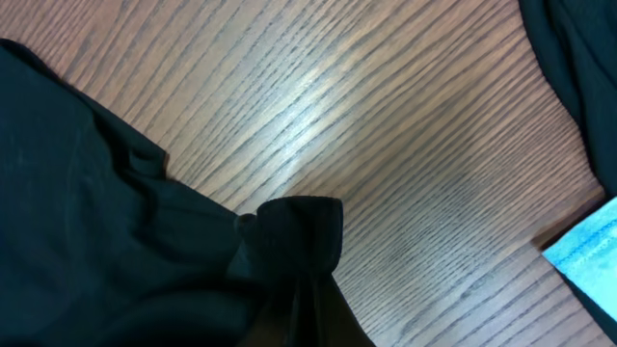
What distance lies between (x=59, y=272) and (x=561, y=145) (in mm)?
353

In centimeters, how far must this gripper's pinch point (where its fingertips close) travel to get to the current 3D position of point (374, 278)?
12.6

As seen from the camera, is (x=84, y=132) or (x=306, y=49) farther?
(x=84, y=132)

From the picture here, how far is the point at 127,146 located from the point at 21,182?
3.65 inches

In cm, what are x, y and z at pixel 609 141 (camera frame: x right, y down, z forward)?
(16.3, -1.7, 16.6)

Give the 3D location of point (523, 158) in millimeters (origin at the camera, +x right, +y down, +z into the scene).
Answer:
(129, -8, 184)

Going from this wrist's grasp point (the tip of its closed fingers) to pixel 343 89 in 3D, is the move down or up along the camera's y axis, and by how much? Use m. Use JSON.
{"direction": "up", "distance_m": 0.085}

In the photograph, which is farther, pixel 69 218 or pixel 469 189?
pixel 69 218

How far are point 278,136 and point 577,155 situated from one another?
17.7 centimetres

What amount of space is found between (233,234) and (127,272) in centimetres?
8.7

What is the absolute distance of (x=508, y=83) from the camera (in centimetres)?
17.8

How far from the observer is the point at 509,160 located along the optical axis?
185 millimetres

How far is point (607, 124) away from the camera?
165mm

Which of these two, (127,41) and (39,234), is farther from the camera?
(39,234)

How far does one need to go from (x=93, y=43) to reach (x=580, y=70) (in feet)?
0.952

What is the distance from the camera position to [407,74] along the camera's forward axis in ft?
0.606

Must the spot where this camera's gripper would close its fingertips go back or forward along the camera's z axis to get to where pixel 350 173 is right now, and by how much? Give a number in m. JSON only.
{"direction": "forward", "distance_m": 0.103}

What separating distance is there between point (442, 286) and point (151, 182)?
20.5cm

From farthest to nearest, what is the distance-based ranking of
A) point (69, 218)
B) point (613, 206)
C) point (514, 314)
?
point (69, 218) → point (514, 314) → point (613, 206)

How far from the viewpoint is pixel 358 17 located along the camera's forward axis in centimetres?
18.3

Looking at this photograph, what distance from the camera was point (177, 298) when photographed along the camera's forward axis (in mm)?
223

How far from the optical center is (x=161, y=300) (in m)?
0.226

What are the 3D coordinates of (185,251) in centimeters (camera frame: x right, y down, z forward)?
(-8.5, 5.5, 21.9)

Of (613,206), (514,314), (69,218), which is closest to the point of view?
(613,206)

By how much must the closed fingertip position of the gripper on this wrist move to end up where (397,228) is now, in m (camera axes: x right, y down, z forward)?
(0.059, 0.001, 0.105)

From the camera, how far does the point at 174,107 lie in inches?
8.09

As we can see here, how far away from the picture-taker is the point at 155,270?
223mm
